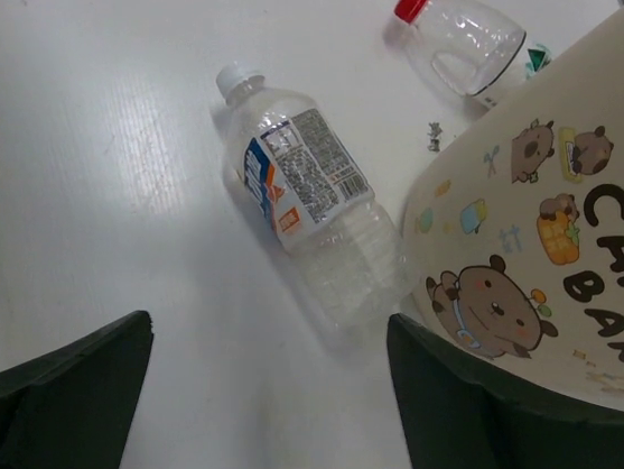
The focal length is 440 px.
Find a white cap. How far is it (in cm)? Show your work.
Location: (238, 72)
Edge pixels: (217, 87), (253, 67)
Span in pixels = √((253 - 217)² + (87 - 67)²) = 41 px
Actual span ≈ 2.7 cm
Depth = focal length × actual span / span in pixels = 440 × 2.7 / 41 = 29.0 cm
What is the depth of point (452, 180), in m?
0.29
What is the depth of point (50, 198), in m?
0.29
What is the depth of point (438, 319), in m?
0.32
